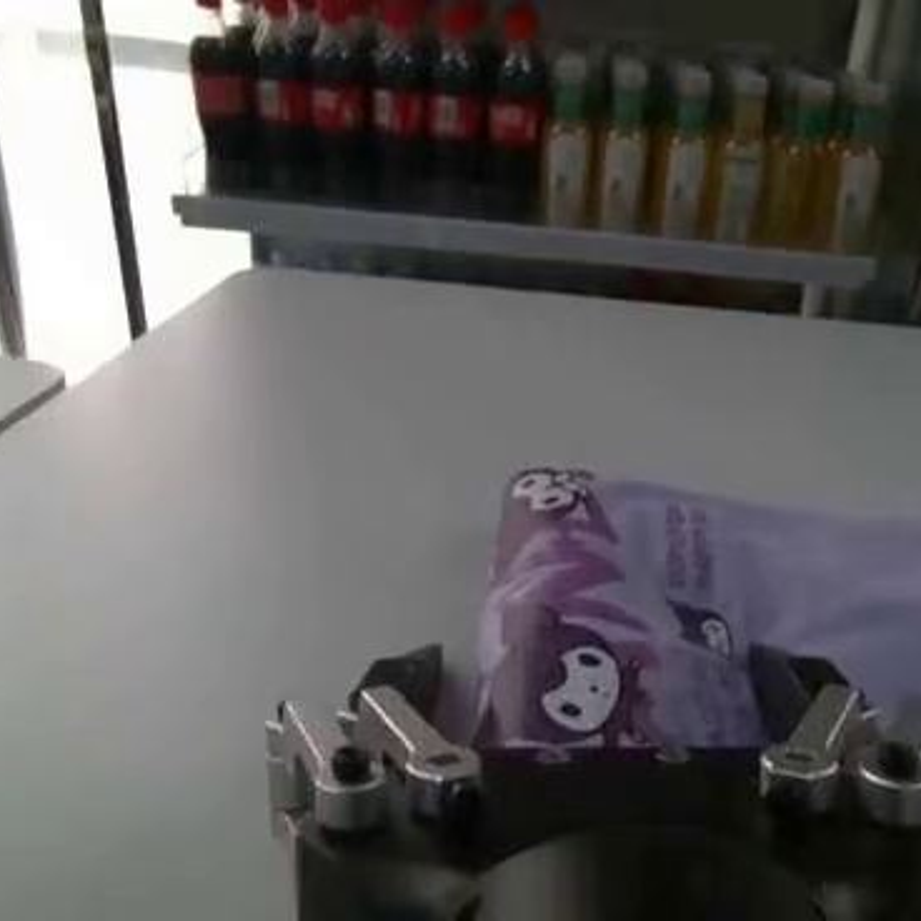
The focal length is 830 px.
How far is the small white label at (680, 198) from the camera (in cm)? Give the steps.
True size ≈ 11.2 cm
Edges: (675, 237), (688, 143)
Size in pixels = sqrt((688 - 675)^2 + (237 - 143)^2) = 95 px
Distance from the camera = focal length * true size / size in pixels = 830 * 11.2 / 95 = 97.9 cm
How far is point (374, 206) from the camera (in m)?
1.036
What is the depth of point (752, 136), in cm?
100.5
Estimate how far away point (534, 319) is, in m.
0.499
